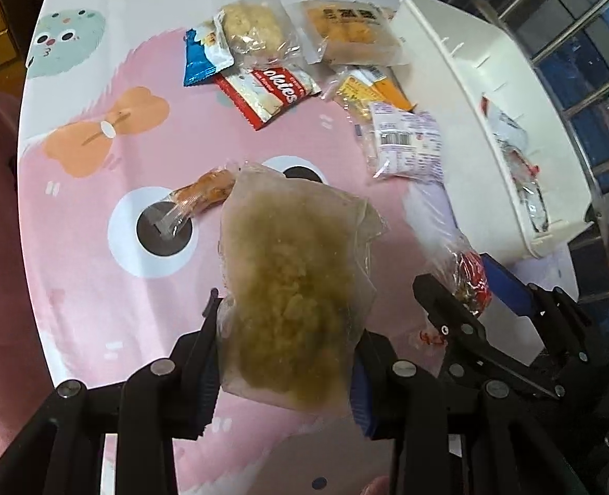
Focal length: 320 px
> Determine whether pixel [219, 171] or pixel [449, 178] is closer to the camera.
Pixel [219, 171]
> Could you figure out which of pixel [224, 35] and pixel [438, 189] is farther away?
Pixel [438, 189]
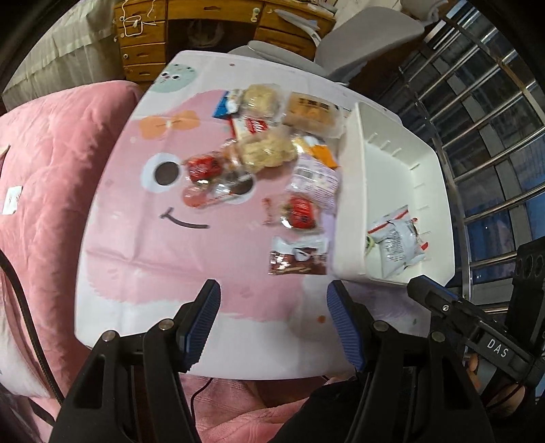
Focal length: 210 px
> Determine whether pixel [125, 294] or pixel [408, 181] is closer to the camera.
Pixel [125, 294]
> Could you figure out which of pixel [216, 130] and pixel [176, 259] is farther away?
Pixel [216, 130]
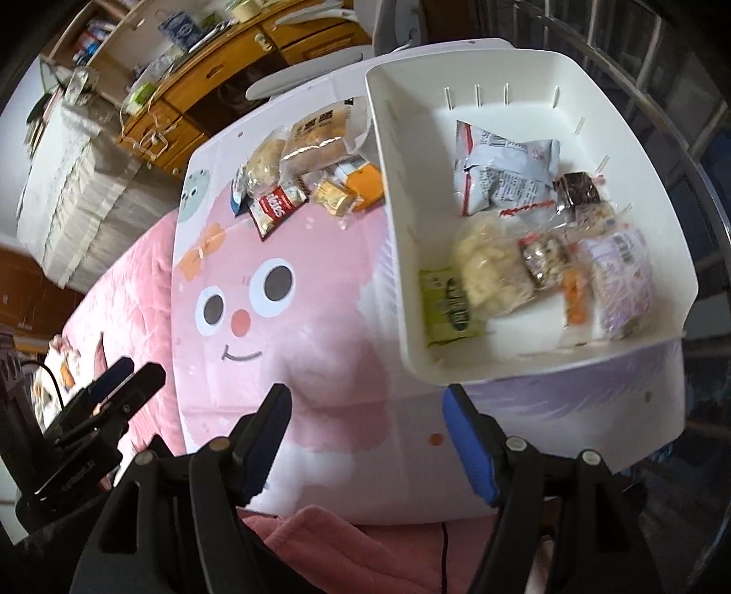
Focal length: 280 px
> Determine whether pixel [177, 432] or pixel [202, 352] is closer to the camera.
Pixel [202, 352]
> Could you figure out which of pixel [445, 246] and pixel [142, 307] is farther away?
Pixel [142, 307]
